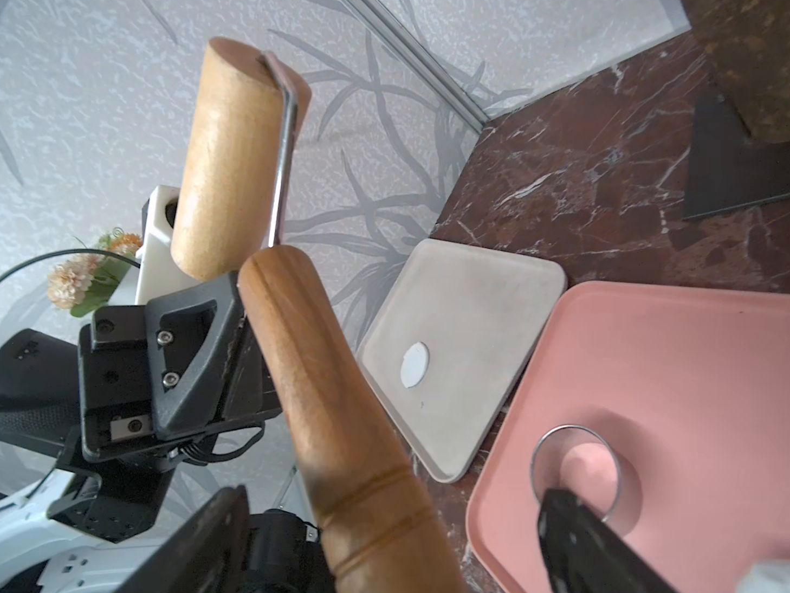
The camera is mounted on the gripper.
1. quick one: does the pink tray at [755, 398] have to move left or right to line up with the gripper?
left
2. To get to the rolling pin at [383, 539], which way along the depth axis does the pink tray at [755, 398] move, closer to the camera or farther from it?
closer
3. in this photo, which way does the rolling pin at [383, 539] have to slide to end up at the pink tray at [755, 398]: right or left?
right
